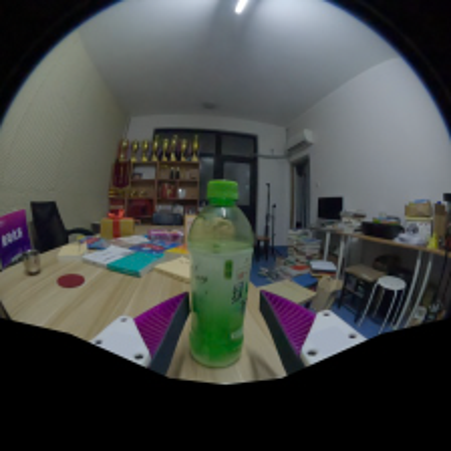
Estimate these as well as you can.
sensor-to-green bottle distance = 13.3 centimetres
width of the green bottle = 4.7 centimetres
